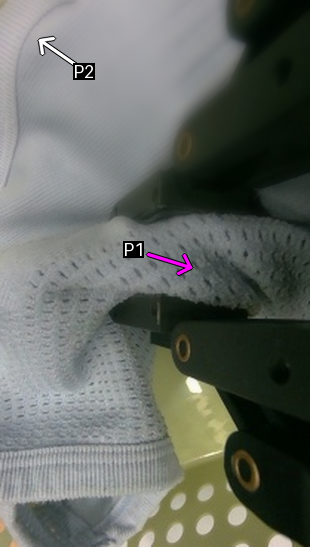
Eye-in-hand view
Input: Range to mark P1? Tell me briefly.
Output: Approximately 8.1 centimetres.
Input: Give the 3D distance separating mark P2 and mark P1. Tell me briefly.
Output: Somewhere around 7.8 centimetres.
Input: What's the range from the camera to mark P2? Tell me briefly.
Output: Depth: 9.3 centimetres.
